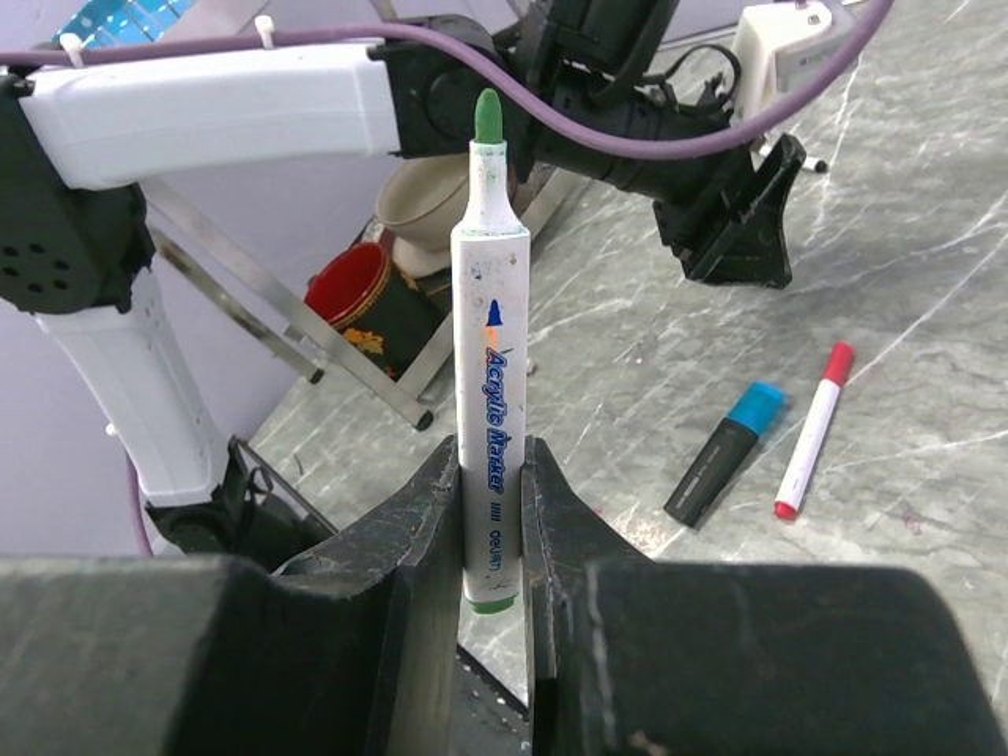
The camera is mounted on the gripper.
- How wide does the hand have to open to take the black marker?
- 25 mm
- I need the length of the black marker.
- 106 mm
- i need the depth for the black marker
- 393 mm
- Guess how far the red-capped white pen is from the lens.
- 385 mm
